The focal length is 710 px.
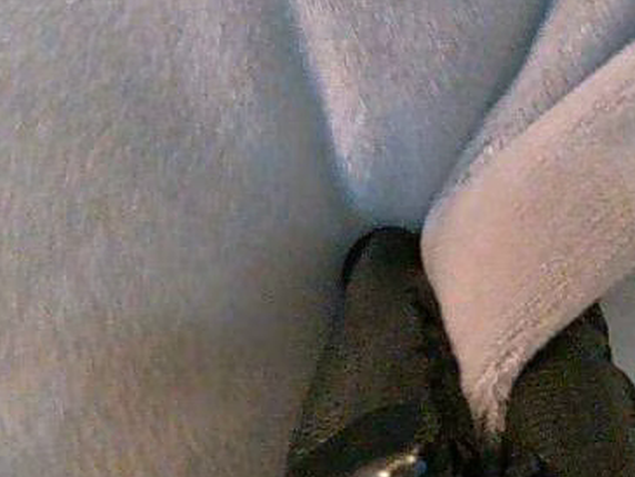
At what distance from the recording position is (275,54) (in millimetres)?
78

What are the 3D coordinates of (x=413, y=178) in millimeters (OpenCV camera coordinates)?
(11, -7, 81)

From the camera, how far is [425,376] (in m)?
0.06

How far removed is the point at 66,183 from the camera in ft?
0.25

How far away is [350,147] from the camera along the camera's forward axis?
8.1 cm

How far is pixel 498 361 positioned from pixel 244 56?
0.04m

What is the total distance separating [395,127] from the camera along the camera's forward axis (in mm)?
80

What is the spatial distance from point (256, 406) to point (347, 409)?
0.02 metres

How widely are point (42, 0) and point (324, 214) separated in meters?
0.04

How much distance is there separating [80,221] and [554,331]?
49 millimetres

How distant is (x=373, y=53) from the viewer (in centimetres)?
7.7

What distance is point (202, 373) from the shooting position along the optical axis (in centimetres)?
8.1

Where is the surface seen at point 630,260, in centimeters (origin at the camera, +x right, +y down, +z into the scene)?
(3.0, 0.2, 6.4)

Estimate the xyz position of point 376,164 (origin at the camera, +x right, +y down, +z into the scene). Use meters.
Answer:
(0.007, -0.008, 0.082)

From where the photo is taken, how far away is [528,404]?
62 millimetres

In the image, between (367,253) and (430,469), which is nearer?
(430,469)

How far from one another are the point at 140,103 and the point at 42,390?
31mm

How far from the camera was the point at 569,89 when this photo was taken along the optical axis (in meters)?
0.07
